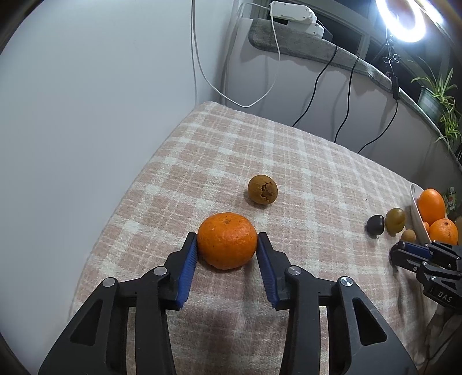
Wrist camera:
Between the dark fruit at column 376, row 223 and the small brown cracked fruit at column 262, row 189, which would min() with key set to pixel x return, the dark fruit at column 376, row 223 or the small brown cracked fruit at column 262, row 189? The small brown cracked fruit.
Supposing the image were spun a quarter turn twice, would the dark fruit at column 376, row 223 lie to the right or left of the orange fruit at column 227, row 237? Left.
